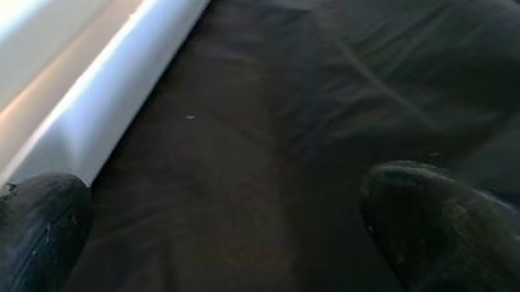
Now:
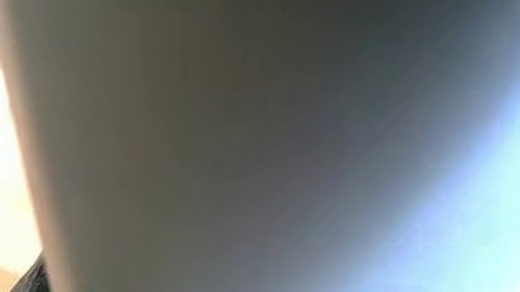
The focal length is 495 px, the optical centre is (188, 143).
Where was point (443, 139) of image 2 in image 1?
out of view
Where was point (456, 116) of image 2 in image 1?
out of view
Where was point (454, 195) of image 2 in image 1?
out of view
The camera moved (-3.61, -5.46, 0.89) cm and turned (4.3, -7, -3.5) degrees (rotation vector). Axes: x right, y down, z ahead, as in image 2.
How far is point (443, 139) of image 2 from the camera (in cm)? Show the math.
Match in image 1: out of view, so can't triangulate
Depth by eye: about 5.0 cm
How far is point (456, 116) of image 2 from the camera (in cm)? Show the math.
Match in image 1: out of view, so can't triangulate
Depth by eye: about 4.9 cm
